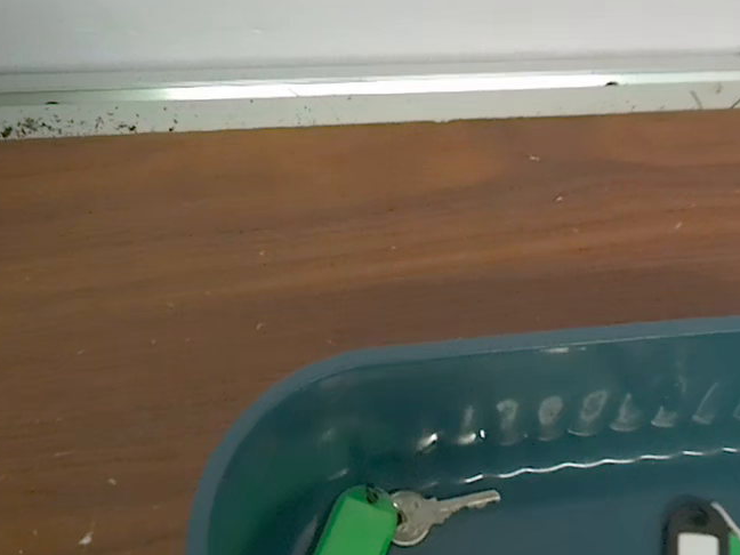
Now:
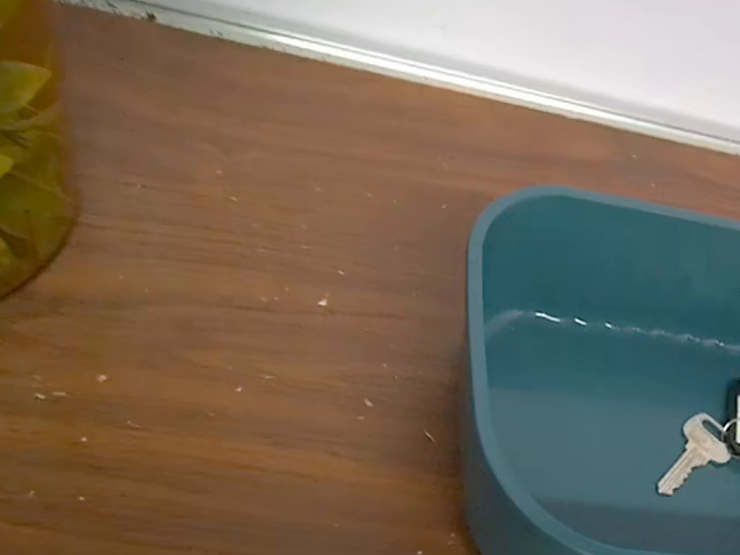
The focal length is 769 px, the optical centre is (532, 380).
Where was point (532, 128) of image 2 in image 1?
[392, 154]
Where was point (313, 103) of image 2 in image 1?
[78, 209]
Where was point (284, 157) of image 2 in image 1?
[38, 309]
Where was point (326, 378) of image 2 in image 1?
out of view
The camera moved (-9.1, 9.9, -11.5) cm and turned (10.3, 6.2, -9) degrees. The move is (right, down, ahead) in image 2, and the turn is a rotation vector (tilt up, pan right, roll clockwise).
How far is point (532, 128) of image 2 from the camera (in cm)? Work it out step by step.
In image 1: (392, 154)
Lens distortion: small, but non-square pixels can throw off triangulation
Depth by eye ≈ 46.9 cm
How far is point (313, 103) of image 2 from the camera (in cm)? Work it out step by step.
In image 1: (78, 209)
Lens distortion: small, but non-square pixels can throw off triangulation
Depth by eye ≈ 41.6 cm
